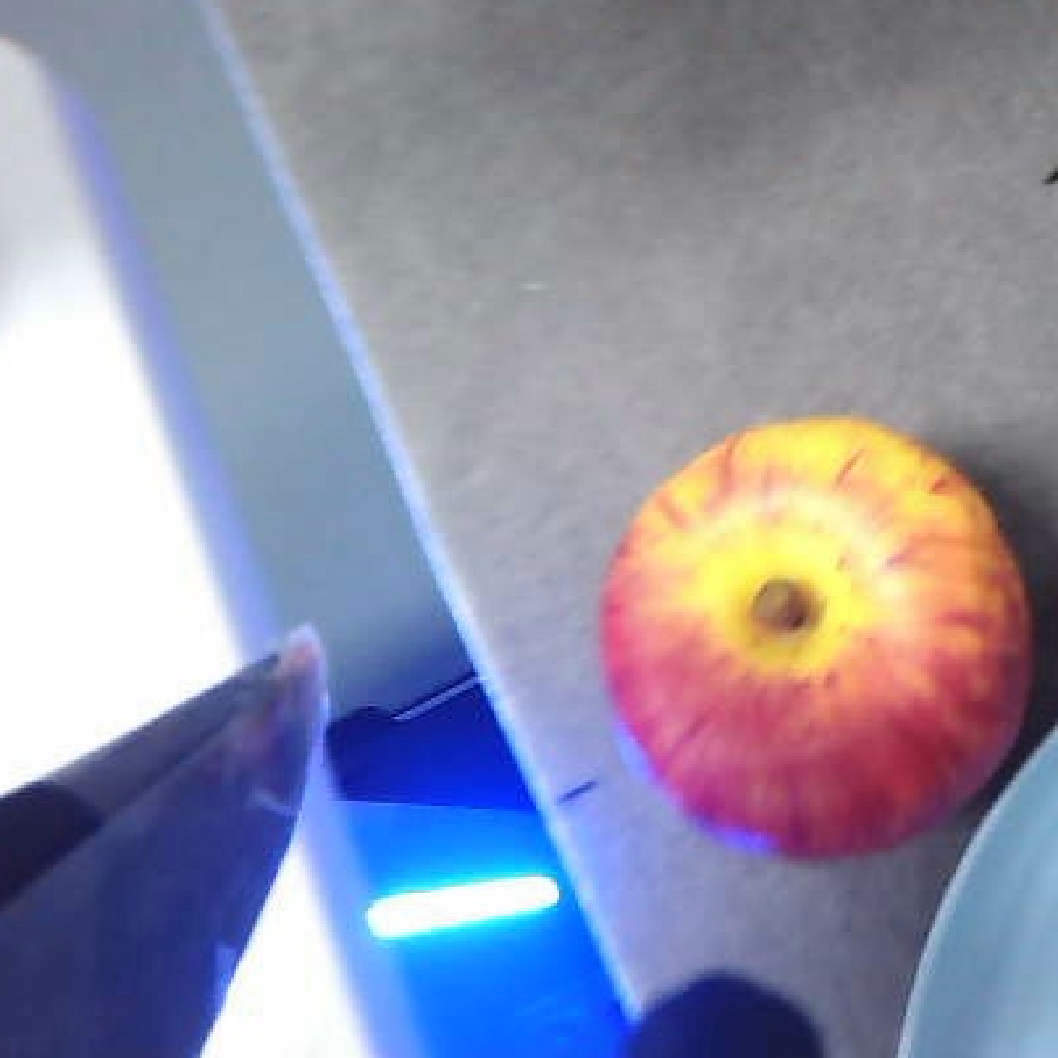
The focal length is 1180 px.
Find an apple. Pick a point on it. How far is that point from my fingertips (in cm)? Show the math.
Where the fingertips would meet: pixel (702, 673), depth ≈ 13.4 cm
Apple: pixel (815, 631), depth ≈ 17.8 cm
Ahead = object depth - fingertip depth = 17.8 - 13.4 = 4.4 cm
Right of the fingertips ≈ 1.7 cm
Down from the fingertips ≈ 0.2 cm
Straight-line distance = √(ahead² + right² + down²) = √(4.4² + 1.7² + 0.2²) = 4.7 cm
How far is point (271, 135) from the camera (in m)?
0.289
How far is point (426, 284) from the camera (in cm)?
27.2
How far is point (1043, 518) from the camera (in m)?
0.232
